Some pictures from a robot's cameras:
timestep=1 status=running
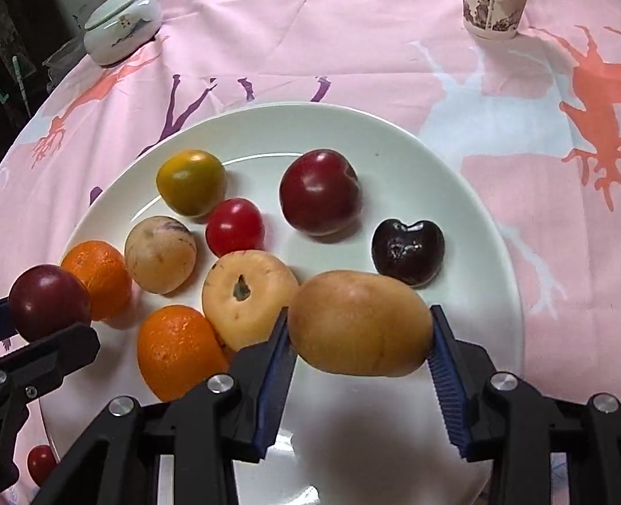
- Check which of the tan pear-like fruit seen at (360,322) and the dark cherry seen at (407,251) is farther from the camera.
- The dark cherry
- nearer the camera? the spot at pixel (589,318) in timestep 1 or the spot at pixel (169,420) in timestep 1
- The spot at pixel (169,420) in timestep 1
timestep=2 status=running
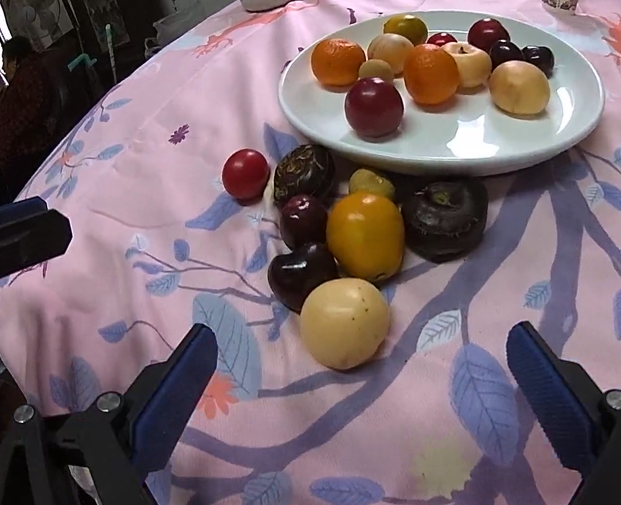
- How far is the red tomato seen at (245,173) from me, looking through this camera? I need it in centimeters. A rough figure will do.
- About 22 centimeters
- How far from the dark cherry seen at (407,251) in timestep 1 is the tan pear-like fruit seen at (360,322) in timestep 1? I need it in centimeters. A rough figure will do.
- About 6 centimeters
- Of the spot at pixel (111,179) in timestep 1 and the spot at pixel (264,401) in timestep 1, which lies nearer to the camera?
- The spot at pixel (264,401) in timestep 1
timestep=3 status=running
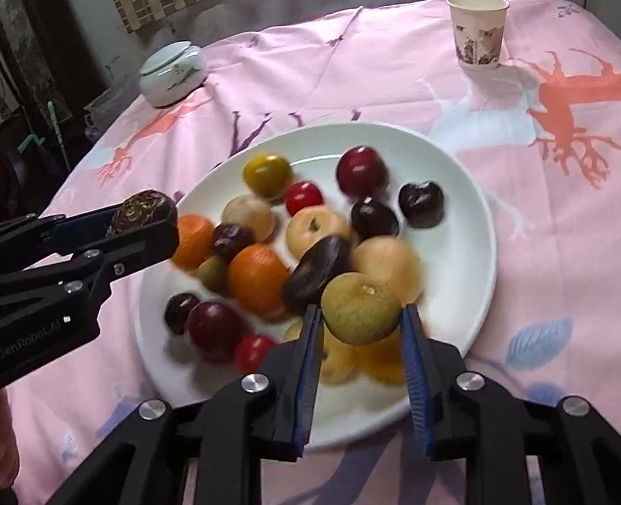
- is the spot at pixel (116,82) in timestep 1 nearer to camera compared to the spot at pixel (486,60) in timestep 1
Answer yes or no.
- No
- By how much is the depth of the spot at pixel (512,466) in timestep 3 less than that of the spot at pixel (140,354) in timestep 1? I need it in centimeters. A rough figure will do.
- 9 centimeters
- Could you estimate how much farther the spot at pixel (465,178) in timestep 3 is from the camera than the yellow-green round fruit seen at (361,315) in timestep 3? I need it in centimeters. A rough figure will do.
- About 10 centimeters
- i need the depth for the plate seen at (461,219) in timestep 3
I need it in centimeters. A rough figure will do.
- About 21 centimeters
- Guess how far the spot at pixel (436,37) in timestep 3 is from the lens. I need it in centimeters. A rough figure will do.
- About 41 centimeters
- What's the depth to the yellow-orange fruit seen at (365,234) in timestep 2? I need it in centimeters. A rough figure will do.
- About 16 centimeters
